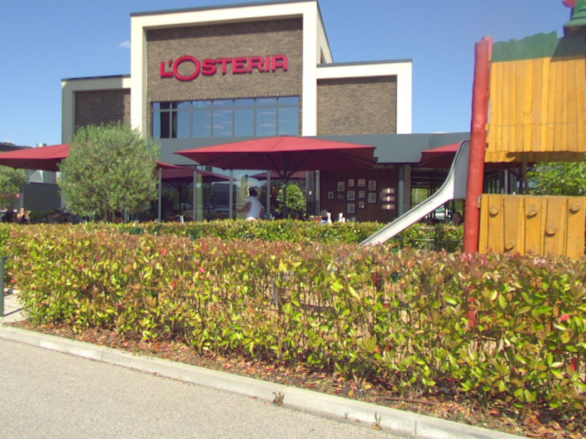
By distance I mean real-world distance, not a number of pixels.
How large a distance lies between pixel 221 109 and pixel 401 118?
7.25 meters

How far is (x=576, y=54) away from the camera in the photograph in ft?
20.3

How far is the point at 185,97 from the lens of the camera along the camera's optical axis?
2313 cm

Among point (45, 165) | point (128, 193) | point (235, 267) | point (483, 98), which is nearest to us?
point (235, 267)

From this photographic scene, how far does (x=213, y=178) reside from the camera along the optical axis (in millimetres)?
24682

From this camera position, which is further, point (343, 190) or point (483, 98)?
point (343, 190)

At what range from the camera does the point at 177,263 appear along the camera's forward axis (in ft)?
17.0

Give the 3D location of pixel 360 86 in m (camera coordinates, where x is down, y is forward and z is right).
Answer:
(-5.08, 22.20, 2.60)

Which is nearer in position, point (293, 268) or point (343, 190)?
point (293, 268)

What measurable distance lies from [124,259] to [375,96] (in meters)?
17.9

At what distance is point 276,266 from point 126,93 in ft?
69.2

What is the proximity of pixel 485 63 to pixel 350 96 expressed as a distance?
14634 millimetres

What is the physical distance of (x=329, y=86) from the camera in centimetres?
2233

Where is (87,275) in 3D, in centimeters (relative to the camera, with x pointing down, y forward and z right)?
(66, 644, -248)

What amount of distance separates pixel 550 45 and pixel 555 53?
0.10 m

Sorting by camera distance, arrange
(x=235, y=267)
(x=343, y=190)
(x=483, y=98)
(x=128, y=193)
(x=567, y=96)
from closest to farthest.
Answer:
(x=235, y=267) → (x=567, y=96) → (x=483, y=98) → (x=128, y=193) → (x=343, y=190)

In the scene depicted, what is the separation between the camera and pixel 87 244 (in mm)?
5677

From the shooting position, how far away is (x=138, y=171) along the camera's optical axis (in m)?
8.56

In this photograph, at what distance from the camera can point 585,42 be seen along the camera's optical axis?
6162mm

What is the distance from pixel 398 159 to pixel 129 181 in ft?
35.7

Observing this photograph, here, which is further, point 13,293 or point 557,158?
point 13,293

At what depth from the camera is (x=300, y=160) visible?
15.9 m

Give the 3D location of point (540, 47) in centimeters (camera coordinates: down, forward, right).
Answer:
(-180, 631, 262)
